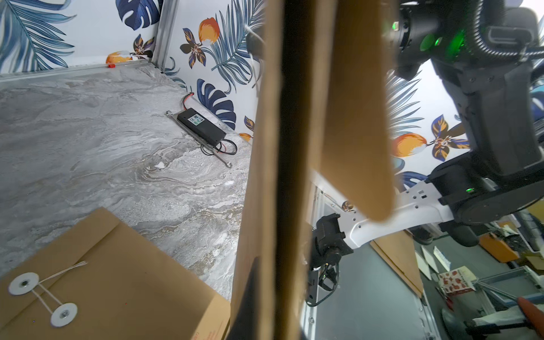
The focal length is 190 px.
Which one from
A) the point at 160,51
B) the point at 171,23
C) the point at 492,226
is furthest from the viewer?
the point at 160,51

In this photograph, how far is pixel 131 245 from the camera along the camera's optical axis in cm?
33.2

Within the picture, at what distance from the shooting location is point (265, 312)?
2.51 inches

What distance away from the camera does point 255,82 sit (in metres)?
0.670

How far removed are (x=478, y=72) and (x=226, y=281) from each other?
48.1cm

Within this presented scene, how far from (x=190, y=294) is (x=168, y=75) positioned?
2.457 feet

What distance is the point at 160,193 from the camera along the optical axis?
420mm

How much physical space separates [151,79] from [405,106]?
79.4cm

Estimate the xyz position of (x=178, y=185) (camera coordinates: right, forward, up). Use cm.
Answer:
(-21.4, 45.6, -5.4)

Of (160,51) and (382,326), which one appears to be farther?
(160,51)

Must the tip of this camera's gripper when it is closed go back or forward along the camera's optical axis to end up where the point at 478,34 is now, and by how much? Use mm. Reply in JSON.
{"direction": "forward", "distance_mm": 96}

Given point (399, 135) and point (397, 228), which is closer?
point (397, 228)

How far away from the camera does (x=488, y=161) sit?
278 mm

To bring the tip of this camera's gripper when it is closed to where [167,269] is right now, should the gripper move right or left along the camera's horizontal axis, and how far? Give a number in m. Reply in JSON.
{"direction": "left", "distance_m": 0.179}

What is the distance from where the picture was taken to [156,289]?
31.5cm

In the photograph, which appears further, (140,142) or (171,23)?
(171,23)

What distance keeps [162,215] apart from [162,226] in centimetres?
2.2

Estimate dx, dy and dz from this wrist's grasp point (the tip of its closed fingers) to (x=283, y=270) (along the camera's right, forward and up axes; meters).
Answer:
(0.006, -0.023, 0.011)

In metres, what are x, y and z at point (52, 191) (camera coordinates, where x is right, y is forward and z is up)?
(-0.361, 0.319, -0.049)

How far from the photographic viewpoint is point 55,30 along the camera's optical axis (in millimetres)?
436

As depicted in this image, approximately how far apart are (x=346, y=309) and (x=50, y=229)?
0.636 metres

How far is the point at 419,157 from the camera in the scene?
59.7cm

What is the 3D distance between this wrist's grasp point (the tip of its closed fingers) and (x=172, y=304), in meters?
0.320

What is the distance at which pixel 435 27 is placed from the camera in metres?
0.196

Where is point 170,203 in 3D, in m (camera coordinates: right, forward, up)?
(-0.213, 0.418, -0.087)

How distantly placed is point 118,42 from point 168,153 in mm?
395

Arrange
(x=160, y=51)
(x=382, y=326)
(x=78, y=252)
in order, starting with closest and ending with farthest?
(x=78, y=252) → (x=382, y=326) → (x=160, y=51)
